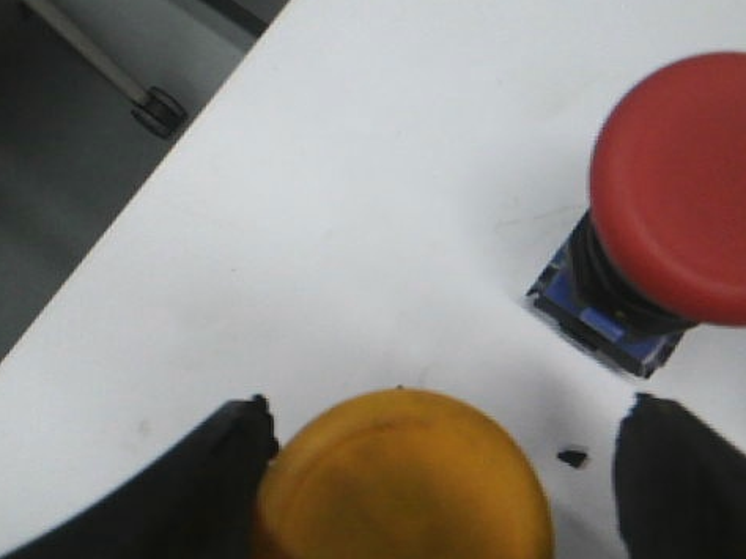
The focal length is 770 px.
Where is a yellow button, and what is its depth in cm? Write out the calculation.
Location: (405, 534)
Endpoints: (254, 534), (553, 538)
Apparent size = √((553 − 254)² + (538 − 534)²) = 299 px
Physical size ≈ 3.7 cm
Depth = focal length × physical size / apparent size = 770 × 3.7 / 299 = 9.5 cm
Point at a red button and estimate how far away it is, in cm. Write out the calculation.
Location: (737, 185)
Endpoints: (734, 54), (734, 323)
Apparent size = 323 − 54 = 269 px
Physical size ≈ 3.7 cm
Depth = focal length × physical size / apparent size = 770 × 3.7 / 269 = 10.6 cm
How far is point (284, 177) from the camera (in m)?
0.182
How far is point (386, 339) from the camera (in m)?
0.174
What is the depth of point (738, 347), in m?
0.174
